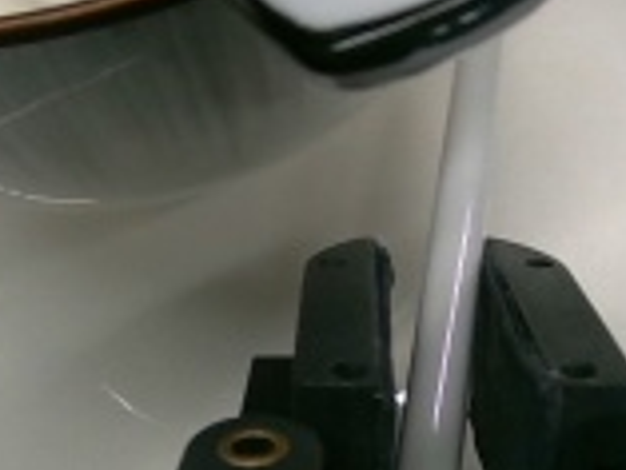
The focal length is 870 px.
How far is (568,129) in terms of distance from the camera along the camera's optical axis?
0.138 m

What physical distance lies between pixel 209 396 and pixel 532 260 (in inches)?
2.11

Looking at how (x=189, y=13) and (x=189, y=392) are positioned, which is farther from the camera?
(x=189, y=392)

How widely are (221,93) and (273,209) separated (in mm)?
56

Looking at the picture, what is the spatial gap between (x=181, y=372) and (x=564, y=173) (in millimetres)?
66

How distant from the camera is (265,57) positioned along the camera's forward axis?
79 millimetres

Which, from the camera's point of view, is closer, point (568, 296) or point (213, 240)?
point (568, 296)

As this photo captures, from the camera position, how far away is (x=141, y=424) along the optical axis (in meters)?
0.123

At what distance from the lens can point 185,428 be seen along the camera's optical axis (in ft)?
0.401

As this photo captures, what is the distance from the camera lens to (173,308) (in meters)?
0.131

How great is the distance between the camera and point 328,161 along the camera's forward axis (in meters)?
0.139

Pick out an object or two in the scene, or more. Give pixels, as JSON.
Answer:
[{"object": "white chopstick", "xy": [452, 165]}]

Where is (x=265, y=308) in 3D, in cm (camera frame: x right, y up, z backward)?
(-0.7, -1.1, -13.0)

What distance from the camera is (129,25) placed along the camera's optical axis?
7.0cm

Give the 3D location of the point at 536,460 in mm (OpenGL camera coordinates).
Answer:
(20, -20, -74)

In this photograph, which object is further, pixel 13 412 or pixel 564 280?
pixel 13 412

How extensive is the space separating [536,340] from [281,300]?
5.7 centimetres

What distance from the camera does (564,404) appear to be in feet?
0.235
